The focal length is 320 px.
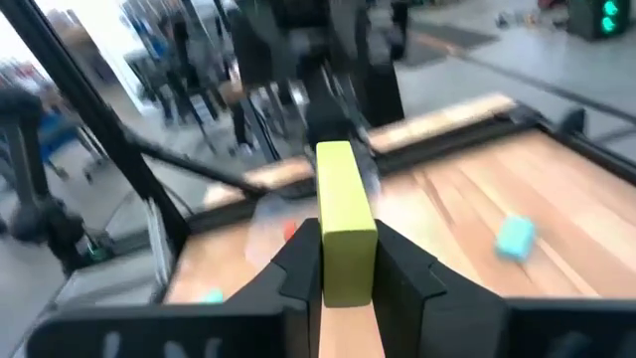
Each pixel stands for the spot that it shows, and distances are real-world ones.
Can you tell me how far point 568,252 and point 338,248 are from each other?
16.57 inches

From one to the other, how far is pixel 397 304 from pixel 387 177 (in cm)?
56.0

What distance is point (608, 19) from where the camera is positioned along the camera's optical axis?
8.865 feet

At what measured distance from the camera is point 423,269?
6.9 centimetres

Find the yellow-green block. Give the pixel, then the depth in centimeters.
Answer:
[346, 229], 8.4 centimeters

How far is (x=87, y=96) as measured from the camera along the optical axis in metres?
0.51

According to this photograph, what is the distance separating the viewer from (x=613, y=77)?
2.23m

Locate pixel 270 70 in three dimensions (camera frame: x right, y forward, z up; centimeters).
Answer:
(-3.6, 24.9, 8.3)

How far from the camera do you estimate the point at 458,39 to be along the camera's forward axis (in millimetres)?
3889

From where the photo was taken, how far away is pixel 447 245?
44.3 centimetres

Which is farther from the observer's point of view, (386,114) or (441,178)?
(386,114)

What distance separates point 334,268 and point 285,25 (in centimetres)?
21.6

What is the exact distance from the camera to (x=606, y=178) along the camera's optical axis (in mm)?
448

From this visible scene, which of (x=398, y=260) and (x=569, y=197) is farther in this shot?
(x=569, y=197)

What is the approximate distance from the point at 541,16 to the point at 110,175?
5.38 meters

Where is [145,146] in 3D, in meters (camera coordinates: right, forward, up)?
(-0.301, 0.560, 0.052)

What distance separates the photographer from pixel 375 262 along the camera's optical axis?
8.8 centimetres

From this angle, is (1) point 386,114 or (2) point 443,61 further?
(2) point 443,61
